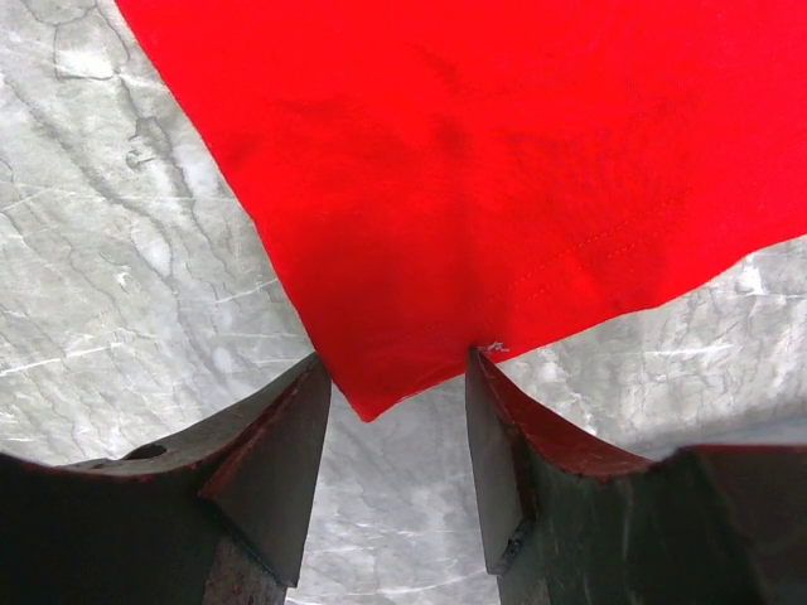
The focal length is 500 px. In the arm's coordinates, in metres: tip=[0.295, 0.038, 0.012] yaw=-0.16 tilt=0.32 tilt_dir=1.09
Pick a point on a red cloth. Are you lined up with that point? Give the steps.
Red cloth: at (508, 175)
Where the gripper would land: (395, 361)
Error right in the image ≈ 0.030 m
Error up in the image ≈ 0.055 m
Image right, in the arm's axes = (cos(yaw), sin(yaw)) = (cos(-0.16), sin(-0.16)) = (0.987, -0.159)
Image up, in the arm's axes = (-sin(yaw), cos(yaw)) = (0.159, 0.987)
Move = error right × image right + error up × image up = 0.030 × (0.987, -0.159) + 0.055 × (0.159, 0.987) = (0.038, 0.050) m
Goal = tip + move = (0.295, 0.038) + (0.038, 0.050) = (0.333, 0.088) m
Length of the move = √(0.038² + 0.050²) = 0.063 m
Lined up (within 0.02 m)? 0.063 ≥ 0.02, so no
